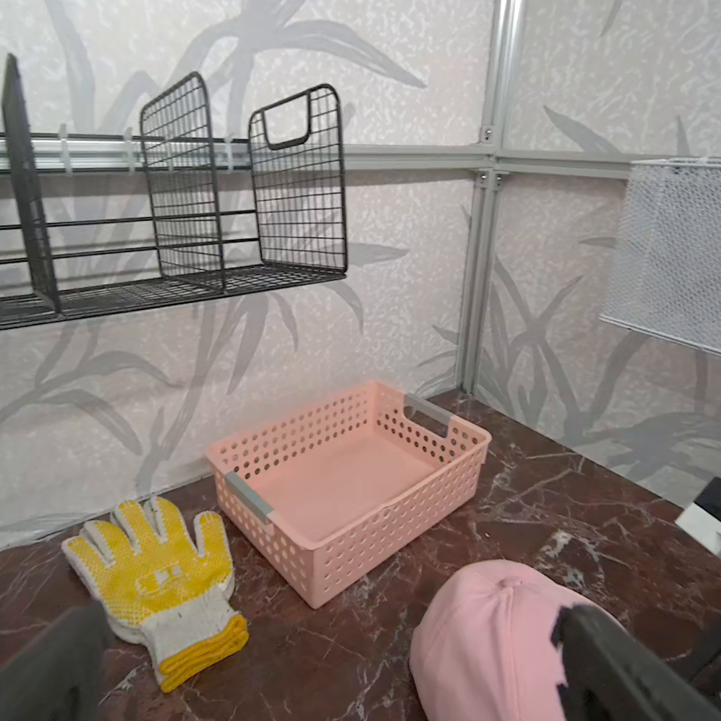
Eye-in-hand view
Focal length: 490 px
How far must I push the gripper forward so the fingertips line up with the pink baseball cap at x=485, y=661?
0.132 metres.

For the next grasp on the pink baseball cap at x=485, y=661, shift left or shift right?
Right.

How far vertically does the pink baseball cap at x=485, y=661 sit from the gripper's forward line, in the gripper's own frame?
0.214 metres down.

